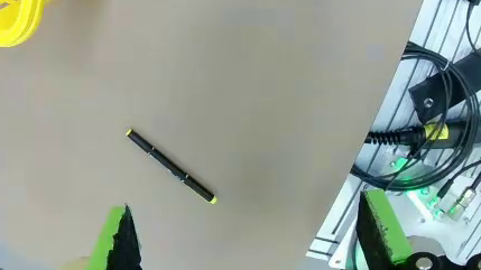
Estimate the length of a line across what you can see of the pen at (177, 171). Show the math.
Physical size ~ 13.5 cm
Opposite edges: (127, 131), (215, 202)
Size in the image = sqrt((215 - 127)**2 + (202 - 131)**2) = 113 px
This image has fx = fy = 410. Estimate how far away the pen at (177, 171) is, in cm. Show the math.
Depth = focal length * physical size / size in the image = 410 * 13.5 / 113 = 49.0 cm
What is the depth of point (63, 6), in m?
0.417
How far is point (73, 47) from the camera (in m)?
0.431
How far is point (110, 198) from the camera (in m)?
0.486
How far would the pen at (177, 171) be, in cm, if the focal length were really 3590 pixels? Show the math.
Depth = focal length * physical size / size in the image = 3590 * 13.5 / 113 = 428.9 cm
